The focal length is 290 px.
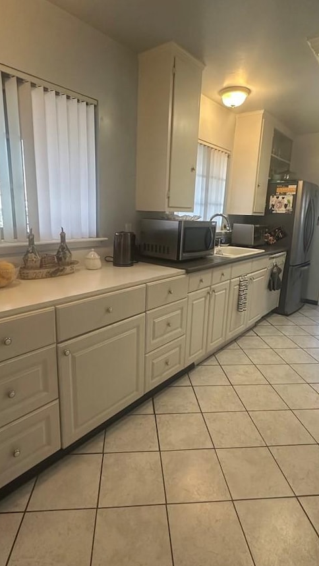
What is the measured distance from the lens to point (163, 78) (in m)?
2.12

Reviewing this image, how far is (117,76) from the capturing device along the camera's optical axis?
210cm

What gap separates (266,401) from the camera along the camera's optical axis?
83.1 inches

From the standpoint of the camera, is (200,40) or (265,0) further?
(200,40)

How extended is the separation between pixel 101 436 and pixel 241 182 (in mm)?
3125

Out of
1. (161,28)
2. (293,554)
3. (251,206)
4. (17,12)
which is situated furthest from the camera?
(251,206)

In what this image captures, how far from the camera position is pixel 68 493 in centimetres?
136

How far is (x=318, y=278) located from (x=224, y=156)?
231 cm

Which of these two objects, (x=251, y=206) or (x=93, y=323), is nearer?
(x=93, y=323)

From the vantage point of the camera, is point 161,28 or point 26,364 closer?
point 26,364

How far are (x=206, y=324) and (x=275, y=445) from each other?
100 cm

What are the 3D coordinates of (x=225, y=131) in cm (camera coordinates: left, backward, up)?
(-76, -333, 176)

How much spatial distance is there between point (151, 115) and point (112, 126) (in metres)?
0.34

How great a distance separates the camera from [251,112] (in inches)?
132

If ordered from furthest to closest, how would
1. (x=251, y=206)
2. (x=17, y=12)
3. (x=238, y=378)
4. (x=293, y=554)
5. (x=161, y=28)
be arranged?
1. (x=251, y=206)
2. (x=238, y=378)
3. (x=161, y=28)
4. (x=17, y=12)
5. (x=293, y=554)

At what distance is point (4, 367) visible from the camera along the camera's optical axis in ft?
3.80

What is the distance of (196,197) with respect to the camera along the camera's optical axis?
3173 millimetres

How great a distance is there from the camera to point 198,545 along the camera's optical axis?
1.17m

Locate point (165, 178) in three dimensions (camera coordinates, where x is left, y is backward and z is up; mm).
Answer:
(-43, -2249, 826)

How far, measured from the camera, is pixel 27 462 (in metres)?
1.33

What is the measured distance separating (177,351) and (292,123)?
3390 mm

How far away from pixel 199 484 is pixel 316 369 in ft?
5.44

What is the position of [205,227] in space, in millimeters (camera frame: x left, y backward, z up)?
(-376, -2333, 452)
